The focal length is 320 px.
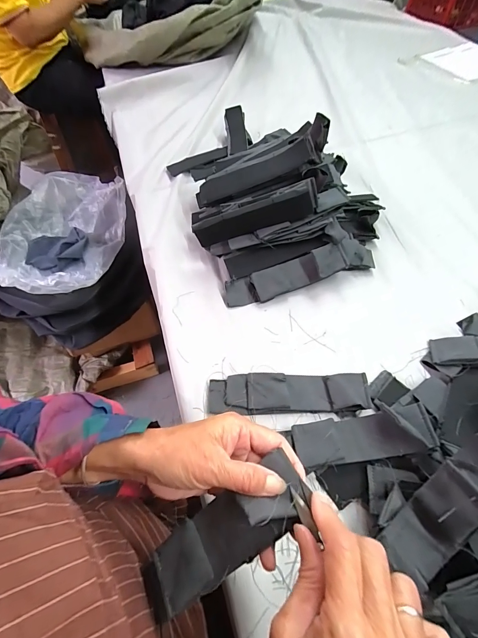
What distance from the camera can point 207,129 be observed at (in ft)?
2.51

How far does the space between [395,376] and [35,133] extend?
1279 millimetres

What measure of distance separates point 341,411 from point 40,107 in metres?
1.57

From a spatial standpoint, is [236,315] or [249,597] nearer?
[249,597]

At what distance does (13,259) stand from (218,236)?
0.71 meters

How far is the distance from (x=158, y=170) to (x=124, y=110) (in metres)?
0.38

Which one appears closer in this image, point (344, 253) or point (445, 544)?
point (445, 544)

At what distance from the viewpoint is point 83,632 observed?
0.17m

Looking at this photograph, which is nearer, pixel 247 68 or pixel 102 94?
pixel 102 94

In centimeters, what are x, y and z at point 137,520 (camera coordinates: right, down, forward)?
(-10.8, 21.3, 35.3)

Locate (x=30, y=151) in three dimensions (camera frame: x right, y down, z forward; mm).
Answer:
(-749, -603, 1078)

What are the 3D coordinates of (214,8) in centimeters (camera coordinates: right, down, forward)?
(-7.6, -95.6, 90.3)

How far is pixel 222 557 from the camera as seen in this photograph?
0.26m

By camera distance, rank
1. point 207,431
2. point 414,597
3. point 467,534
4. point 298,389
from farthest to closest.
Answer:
1. point 298,389
2. point 467,534
3. point 207,431
4. point 414,597

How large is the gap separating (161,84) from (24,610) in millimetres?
1110

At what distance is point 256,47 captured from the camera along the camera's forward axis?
43.20 inches

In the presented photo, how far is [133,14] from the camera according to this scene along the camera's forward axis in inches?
40.16

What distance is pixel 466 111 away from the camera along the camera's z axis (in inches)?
32.27

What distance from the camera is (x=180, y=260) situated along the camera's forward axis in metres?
0.55

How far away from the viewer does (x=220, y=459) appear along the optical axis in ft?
0.80

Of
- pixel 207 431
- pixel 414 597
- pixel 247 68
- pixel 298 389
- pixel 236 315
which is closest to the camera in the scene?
pixel 414 597

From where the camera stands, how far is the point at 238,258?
50.2 cm

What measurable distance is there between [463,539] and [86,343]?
0.90 m
